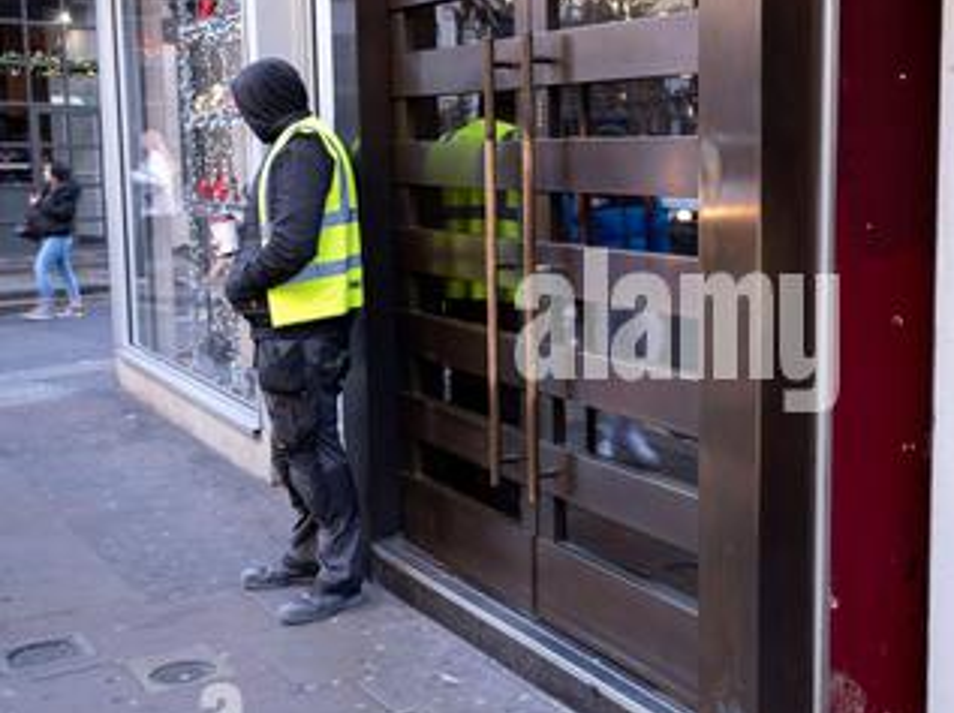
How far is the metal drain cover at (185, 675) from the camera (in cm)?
446.5
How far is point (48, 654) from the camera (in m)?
4.668
